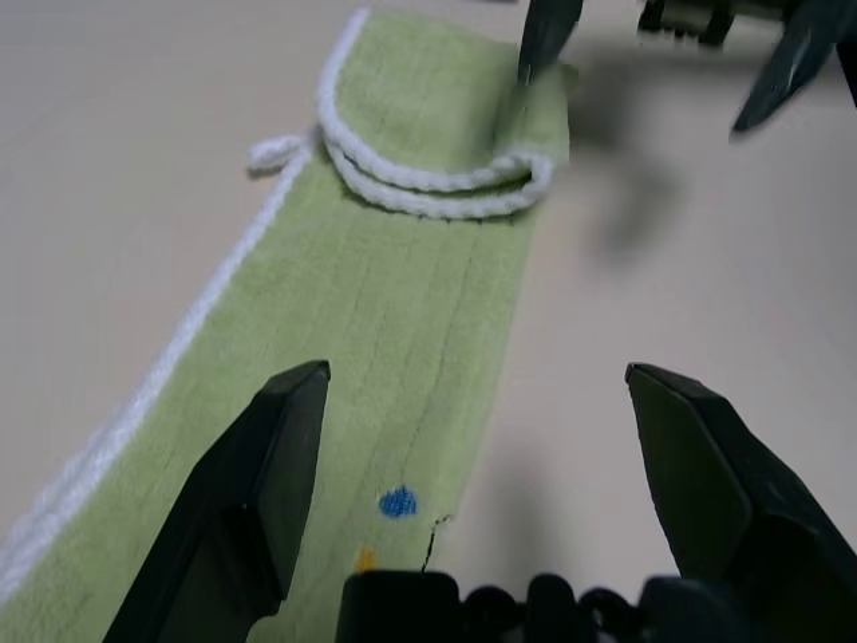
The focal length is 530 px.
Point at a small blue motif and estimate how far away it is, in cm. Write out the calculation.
Pixel: (397, 503)
Edges: (382, 511), (415, 496)
Size in pixels = √((415 - 382)² + (511 - 496)²) = 36 px
Real size ≈ 1.2 cm
Depth = focal length × real size / size in pixels = 530 × 1.2 / 36 = 17.7 cm
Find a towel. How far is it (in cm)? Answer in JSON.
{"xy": [415, 308], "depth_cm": 21.6}
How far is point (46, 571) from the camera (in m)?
0.161
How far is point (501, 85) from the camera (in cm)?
28.7
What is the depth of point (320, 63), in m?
0.339
